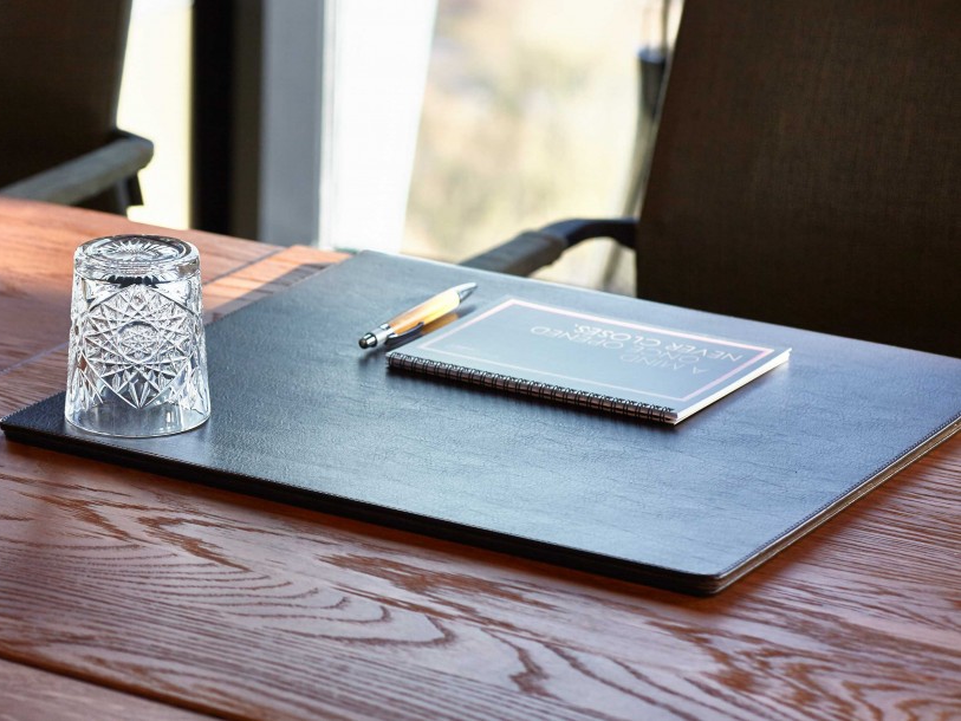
1. How big is the notepad spiral binding at <532, 388> along its longest side, in cm?
14 centimeters.
2. who is bigger, the spiral-bound notepad at <590, 359> or the upside-down glass?
The spiral-bound notepad.
3. I'd like to know the width of the ballpoint pen at <417, 316>. Answer in cm.
1 centimeter.
4. How far is the upside-down glass at <136, 338> to the ballpoint pen at <417, 316>, in cm?
19 centimeters.
